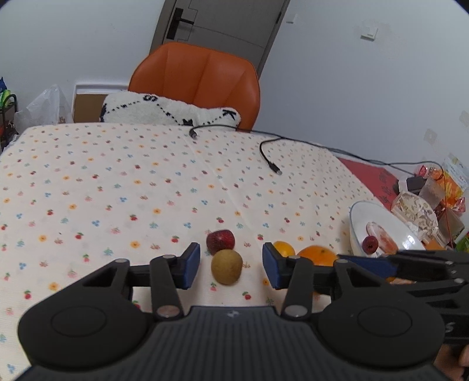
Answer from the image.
Depth reading at the small round tan-brown fruit at pixel (227, 262)? (Unit: cm) Leave out the unit.
Answer:
16.1
Let me check the distance from the small round tan-brown fruit at pixel (227, 262) to the white plate at pixel (363, 212). (Unit: cm) Leave out the unit.
Answer:
24.7
teleop here, will the small round tan-brown fruit at pixel (227, 262) fit between the pads at 1 centimeter open? True or false?
Answer:
False
How far does the camera sit from the white plate at pixel (363, 212)? (Unit: cm) Leave out the unit.
Answer:
29.4
